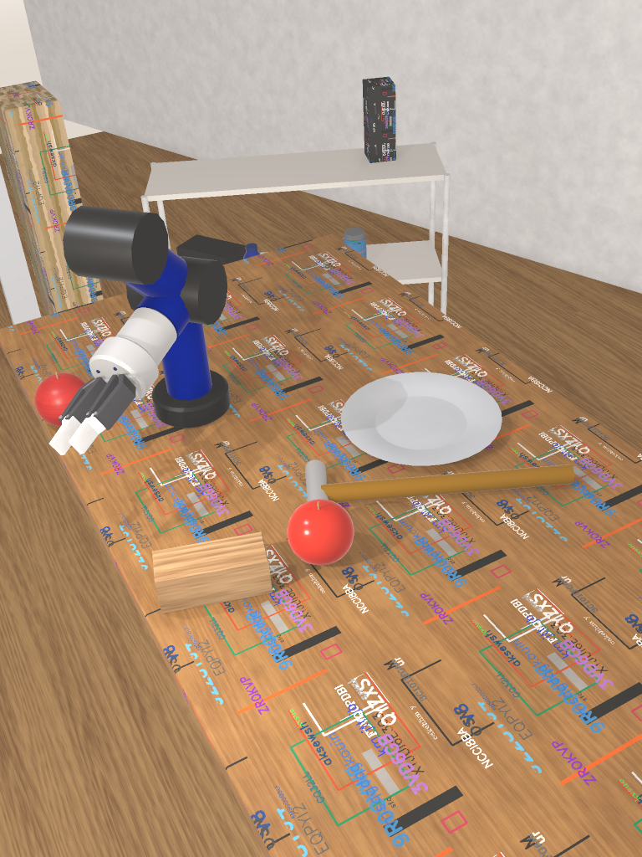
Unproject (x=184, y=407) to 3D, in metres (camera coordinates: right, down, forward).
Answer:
(-0.194, -0.029, 1.302)

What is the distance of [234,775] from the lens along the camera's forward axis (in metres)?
0.866

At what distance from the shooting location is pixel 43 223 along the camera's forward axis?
264.8 centimetres

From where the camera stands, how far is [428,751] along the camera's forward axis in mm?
875

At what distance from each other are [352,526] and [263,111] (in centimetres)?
369.4

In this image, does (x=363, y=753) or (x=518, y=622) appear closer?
(x=363, y=753)

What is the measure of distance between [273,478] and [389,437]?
175 millimetres

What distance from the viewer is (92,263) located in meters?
1.077

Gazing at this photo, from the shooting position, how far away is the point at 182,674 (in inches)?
37.97

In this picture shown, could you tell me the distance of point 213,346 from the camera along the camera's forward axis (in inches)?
59.19

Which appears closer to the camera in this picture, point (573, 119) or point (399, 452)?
point (399, 452)

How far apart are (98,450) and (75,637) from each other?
110.2cm

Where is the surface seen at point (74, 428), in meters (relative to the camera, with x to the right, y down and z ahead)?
(-0.296, 0.001, 1.102)

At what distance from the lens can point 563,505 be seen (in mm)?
1144

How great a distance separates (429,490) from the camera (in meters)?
1.157

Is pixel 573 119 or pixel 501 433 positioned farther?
pixel 573 119

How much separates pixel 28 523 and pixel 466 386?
1659mm
